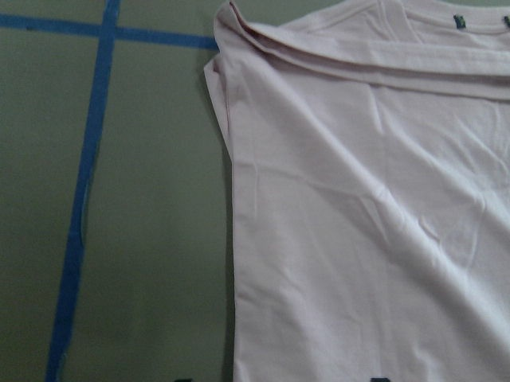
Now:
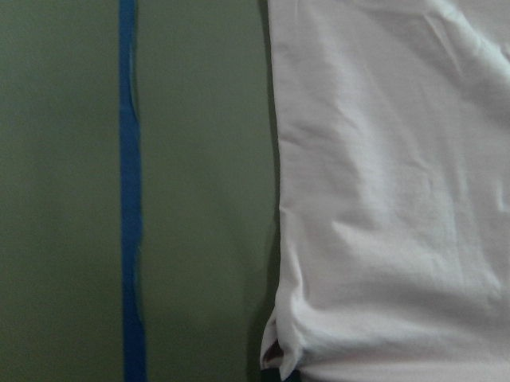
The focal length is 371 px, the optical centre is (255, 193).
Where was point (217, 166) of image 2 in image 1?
[147, 291]
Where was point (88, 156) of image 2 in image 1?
[34, 273]
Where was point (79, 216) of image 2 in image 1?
[18, 327]
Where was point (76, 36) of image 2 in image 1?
[38, 161]
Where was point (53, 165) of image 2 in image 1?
[1, 278]
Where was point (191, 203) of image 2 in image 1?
[120, 322]
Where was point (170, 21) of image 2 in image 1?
[123, 156]
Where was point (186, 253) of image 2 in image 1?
[109, 368]
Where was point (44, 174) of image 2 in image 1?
out of view
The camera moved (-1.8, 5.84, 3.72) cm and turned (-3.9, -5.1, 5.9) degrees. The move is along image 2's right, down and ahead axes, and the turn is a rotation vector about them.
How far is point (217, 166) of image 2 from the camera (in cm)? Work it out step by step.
Same point in image 1: (147, 291)
Lens distortion: small
Without the rotation = (147, 291) rotated by (3.9, 5.1, -5.9) degrees = (192, 271)
Parallax in y = 271 − 166 = 105 px
Pixels from centre = 271 − 193 = 78 px
Depth = (focal length × move down − pixels from centre × move ahead) / parallax = (371 × 5.84 − 78 × 3.72) / 105 = (2166.64 − 290.16) / 105 = 1876.48 / 105 = 17.9 cm
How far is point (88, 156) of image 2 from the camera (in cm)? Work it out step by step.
Same point in image 1: (34, 273)
Lens distortion: small
Without the rotation = (34, 273) rotated by (3.9, 5.1, -5.9) degrees = (87, 263)
Parallax in y = 263 − 156 = 107 px
Pixels from centre = 263 − 193 = 70 px
Depth = (focal length × move down − pixels from centre × move ahead) / parallax = (371 × 5.84 − 70 × 3.72) / 107 = (2166.64 − 260.4) / 107 = 1906.24 / 107 = 17.8 cm
